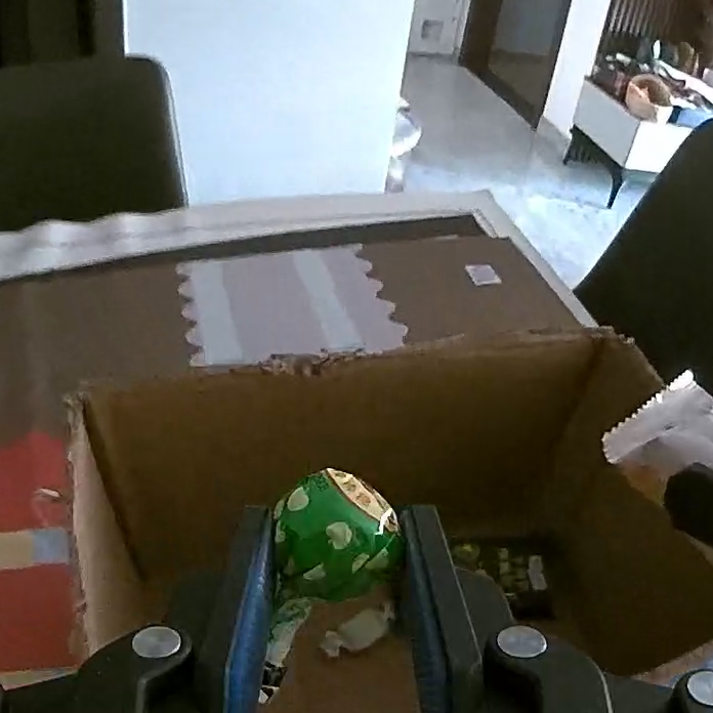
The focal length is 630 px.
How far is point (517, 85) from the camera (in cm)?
303.5
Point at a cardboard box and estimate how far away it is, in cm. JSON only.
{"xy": [472, 428], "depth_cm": 28.4}
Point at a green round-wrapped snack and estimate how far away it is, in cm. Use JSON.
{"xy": [335, 526], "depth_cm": 10.5}
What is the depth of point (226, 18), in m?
1.099
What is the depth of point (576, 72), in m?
2.256
